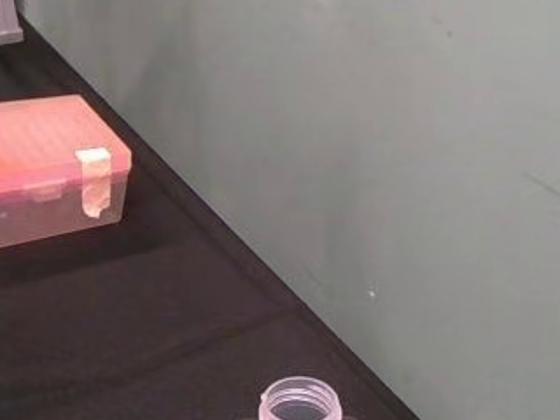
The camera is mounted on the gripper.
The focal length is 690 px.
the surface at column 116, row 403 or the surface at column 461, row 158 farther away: The surface at column 461, row 158
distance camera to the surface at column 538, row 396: 744 mm
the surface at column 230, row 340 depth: 398 mm
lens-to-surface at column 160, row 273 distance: 431 mm
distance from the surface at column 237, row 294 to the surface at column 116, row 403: 109 mm
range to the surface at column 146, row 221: 468 mm
